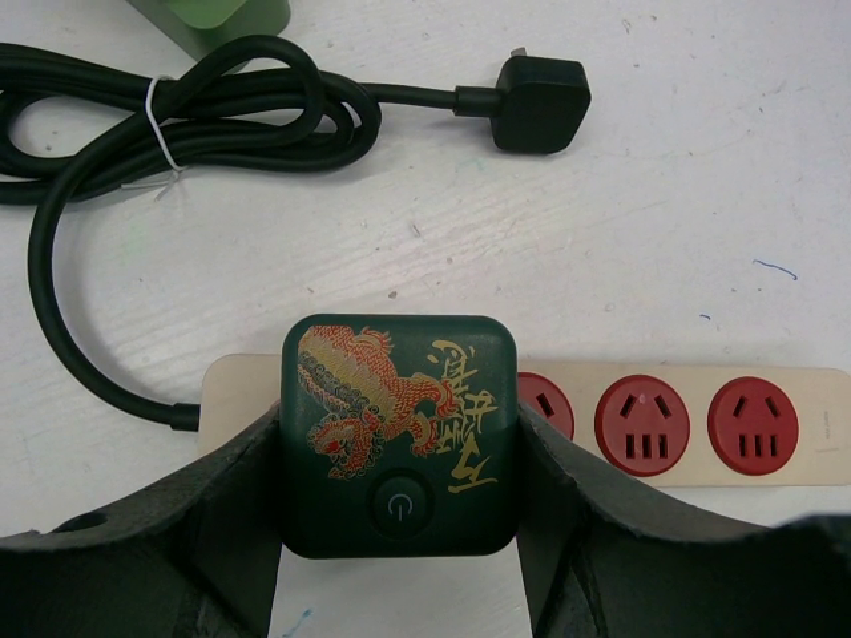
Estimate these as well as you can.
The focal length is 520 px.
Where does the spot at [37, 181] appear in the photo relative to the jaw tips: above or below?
above
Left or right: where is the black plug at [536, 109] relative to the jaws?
right
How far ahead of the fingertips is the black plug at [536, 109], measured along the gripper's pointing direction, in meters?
0.120 m
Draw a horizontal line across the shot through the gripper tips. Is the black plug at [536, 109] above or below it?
above
